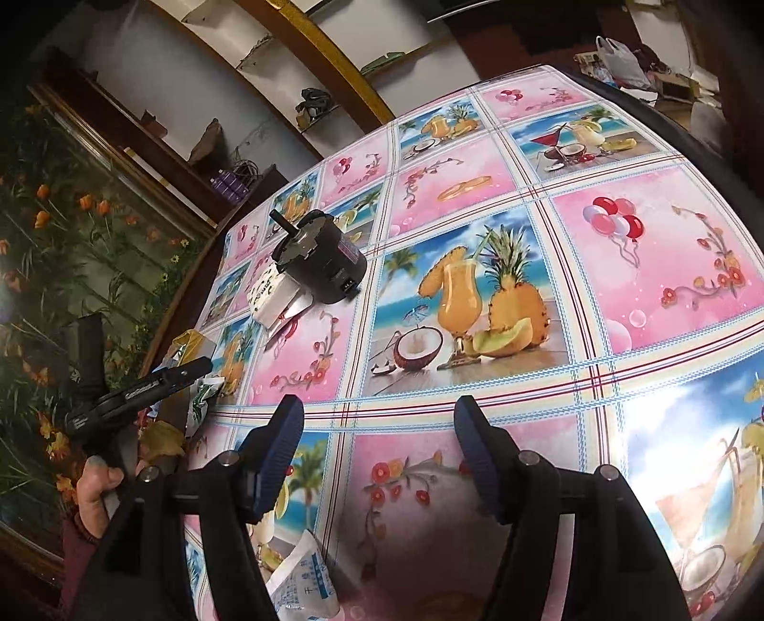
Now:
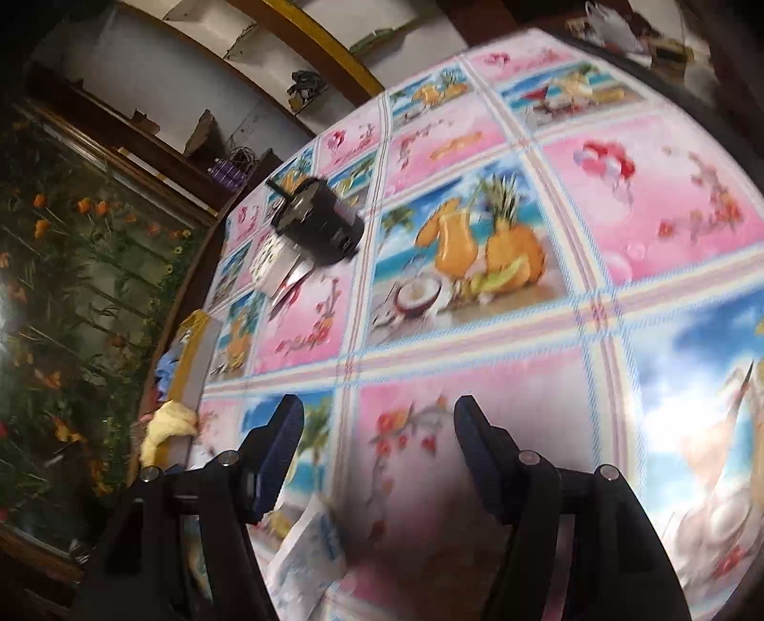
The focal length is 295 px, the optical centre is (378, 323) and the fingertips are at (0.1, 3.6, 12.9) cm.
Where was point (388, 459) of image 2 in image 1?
[382, 507]
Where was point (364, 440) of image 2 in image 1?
[358, 486]
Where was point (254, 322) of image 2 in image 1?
[248, 349]
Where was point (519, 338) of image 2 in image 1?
[517, 401]
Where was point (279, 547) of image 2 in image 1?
[269, 578]
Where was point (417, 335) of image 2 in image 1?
[416, 389]
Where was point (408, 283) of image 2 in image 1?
[409, 334]
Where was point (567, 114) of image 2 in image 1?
[579, 163]
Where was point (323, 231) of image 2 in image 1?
[325, 270]
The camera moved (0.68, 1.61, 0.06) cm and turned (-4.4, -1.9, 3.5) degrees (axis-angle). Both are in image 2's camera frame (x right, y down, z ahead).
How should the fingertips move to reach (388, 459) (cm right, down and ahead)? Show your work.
Same point in image 1: (382, 507)
Lens distortion: too large to triangulate
Estimated depth ≈ 13.9 cm
Right of the camera ≈ 0.5 cm
Down from the camera ≈ 6.9 cm
From the fingertips = (right, down, depth) - fingertips = (0.5, 6.9, 13.9) - (0.1, 3.6, 12.9) = (0.4, 3.3, 1.0) cm
Between the fingers? no
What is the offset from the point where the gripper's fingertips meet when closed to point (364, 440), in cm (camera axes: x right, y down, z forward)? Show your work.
Same point in image 1: (358, 486)
Lens distortion: too large to triangulate
Estimated depth ≈ 15.4 cm
Right of the camera ≈ -0.8 cm
Down from the camera ≈ 6.5 cm
From the fingertips = (right, down, depth) - fingertips = (-0.8, 6.5, 15.4) - (0.1, 3.6, 12.9) = (-0.9, 2.9, 2.5) cm
Between the fingers? no
